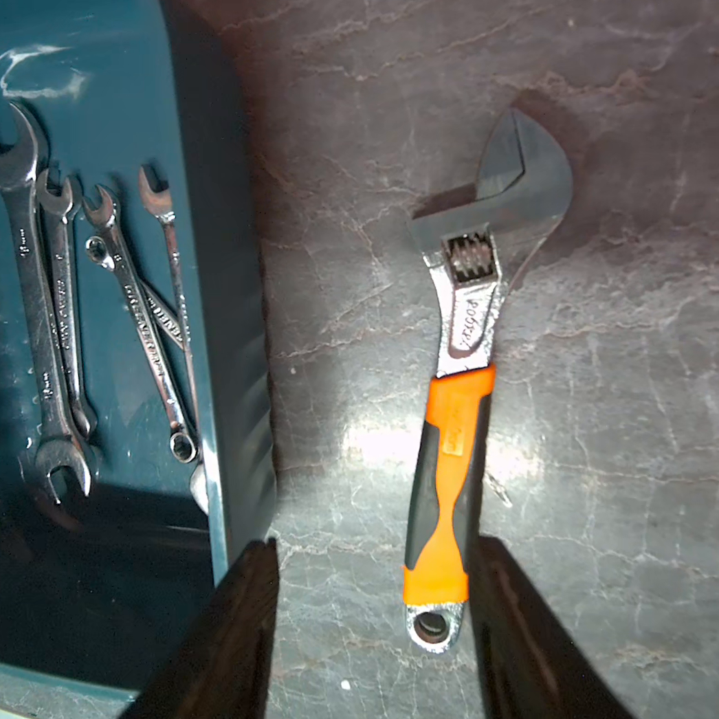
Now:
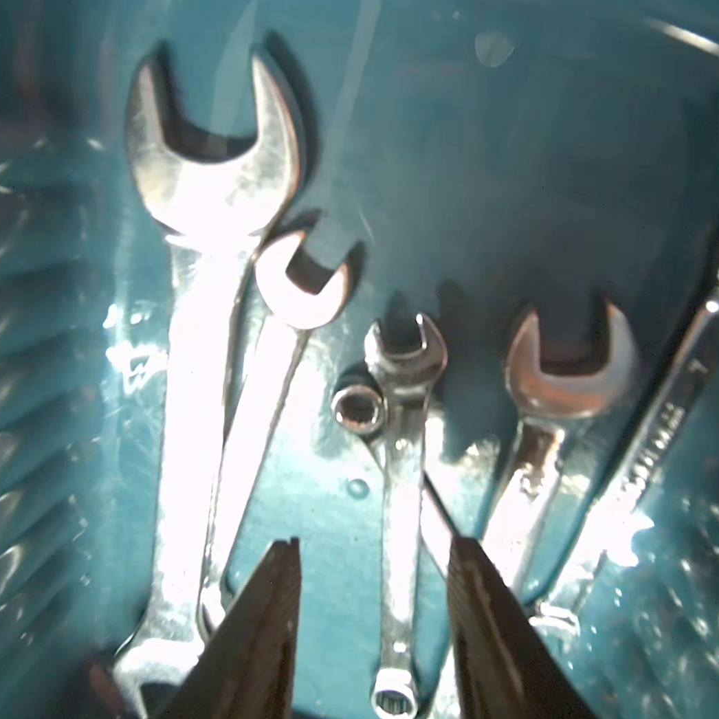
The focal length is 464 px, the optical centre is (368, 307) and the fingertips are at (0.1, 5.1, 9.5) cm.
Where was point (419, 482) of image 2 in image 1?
[136, 279]
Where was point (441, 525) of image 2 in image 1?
[160, 303]
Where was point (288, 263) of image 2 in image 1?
[46, 185]
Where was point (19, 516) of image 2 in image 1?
out of view
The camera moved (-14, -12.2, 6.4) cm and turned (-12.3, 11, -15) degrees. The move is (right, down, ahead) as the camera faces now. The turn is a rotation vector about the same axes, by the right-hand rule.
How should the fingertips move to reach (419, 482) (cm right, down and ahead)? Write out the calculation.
In image 1: (136, 279)
Lens distortion: small
Without the rotation = (136, 279) rotated by (12.3, -11, 15) degrees = (27, 81)
Disparity in y = 81 - 482 = -401 px
Pixels from centre = 81 - 307 = -226 px
Depth = (focal length * move down - pixels from centre * move ahead) / disparity = (464 * (-12.2) - (-226) * 6.4) / (-401) = (-5660.8 - (-1446.4)) / (-401) = -4214.4 / (-401) = 10.5 cm
Right of the camera ≈ 1.2 cm
Down from the camera ≈ 3.7 cm
From the fingertips = (right, down, depth) - fingertips = (1.2, 3.7, 10.5) - (0.1, 5.1, 9.5) = (1.1, -1.4, 1.0) cm
Between the fingers? maybe
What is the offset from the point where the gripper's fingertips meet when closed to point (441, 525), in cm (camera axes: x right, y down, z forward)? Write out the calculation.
In image 1: (160, 303)
Lens distortion: small
Without the rotation = (160, 303) rotated by (12.3, -11, 15) degrees = (54, 120)
Disparity in y = 120 - 525 = -405 px
Pixels from centre = 120 - 307 = -187 px
Depth = (focal length * move down - pixels from centre * move ahead) / disparity = (464 * (-12.2) - (-187) * 6.4) / (-405) = (-5660.8 - (-1196.8)) / (-405) = -4464 / (-405) = 11.0 cm
Right of the camera ≈ 1.7 cm
Down from the camera ≈ 4.8 cm
From the fingertips = (right, down, depth) - fingertips = (1.7, 4.8, 11.0) - (0.1, 5.1, 9.5) = (1.6, -0.3, 1.5) cm
Between the fingers? maybe
